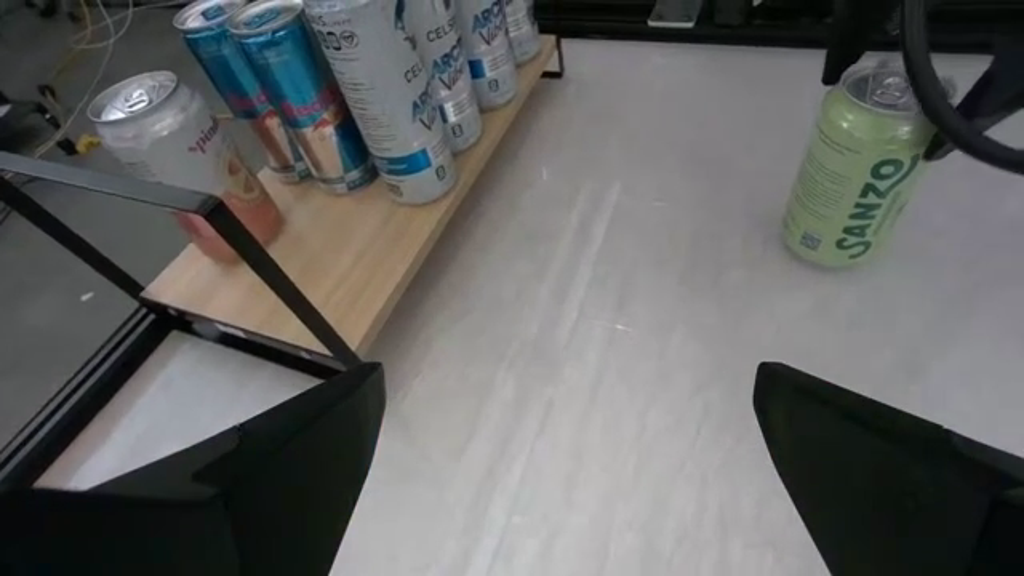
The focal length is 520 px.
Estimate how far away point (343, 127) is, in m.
0.375
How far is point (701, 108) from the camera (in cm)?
48.9
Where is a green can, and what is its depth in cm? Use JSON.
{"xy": [861, 167], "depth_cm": 28.5}
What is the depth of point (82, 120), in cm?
254.5
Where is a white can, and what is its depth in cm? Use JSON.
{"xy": [450, 79], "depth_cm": 37.4}
